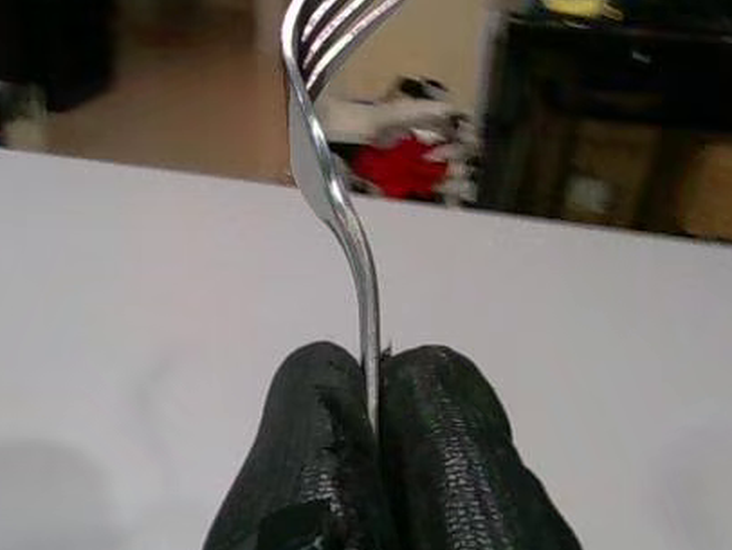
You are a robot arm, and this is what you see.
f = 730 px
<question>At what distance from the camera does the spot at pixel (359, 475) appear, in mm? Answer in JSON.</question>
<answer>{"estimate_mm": 64}</answer>
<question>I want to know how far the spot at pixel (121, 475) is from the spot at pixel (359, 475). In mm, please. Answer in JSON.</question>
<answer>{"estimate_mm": 255}</answer>
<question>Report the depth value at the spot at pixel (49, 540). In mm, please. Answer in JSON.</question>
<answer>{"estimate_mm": 256}</answer>
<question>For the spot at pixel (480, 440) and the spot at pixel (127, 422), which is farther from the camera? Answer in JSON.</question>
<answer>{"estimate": "spot at pixel (127, 422)"}</answer>
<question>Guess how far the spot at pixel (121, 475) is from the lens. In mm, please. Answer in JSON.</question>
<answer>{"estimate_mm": 289}</answer>
